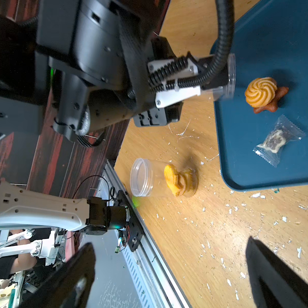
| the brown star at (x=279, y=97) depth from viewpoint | 0.231 m |
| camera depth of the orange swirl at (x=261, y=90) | 0.224 m |
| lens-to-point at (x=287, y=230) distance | 0.215 m |
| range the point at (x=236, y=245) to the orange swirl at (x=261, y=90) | 0.223 m |
